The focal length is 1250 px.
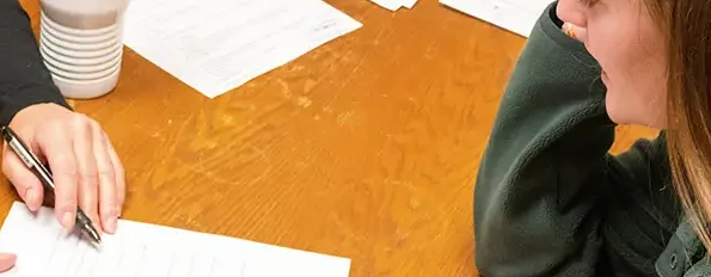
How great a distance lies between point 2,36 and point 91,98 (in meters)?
0.10

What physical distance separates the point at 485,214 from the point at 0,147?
42 centimetres

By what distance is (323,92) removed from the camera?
1.19 m

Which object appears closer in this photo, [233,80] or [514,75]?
[514,75]

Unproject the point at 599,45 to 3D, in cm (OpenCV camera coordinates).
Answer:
(16, -6, 82)

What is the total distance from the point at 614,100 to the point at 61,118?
1.56ft

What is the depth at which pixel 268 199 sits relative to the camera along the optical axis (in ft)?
3.42

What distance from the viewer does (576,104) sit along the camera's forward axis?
945 millimetres

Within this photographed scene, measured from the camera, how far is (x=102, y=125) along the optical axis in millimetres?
1112

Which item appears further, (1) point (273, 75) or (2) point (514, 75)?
(1) point (273, 75)

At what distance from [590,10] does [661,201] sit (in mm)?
226

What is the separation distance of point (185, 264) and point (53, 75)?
281 mm

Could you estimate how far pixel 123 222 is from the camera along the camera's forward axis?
100cm

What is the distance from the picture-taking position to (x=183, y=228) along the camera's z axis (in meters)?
1.00

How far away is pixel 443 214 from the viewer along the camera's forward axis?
3.48 feet

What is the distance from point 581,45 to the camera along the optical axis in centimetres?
94

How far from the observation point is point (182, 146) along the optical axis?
1092mm

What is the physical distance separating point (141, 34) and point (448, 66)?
1.01 ft

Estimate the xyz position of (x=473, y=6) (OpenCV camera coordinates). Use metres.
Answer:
(0.13, -0.14, 1.35)

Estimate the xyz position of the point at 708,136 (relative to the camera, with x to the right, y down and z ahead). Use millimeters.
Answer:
(214, -1, 773)
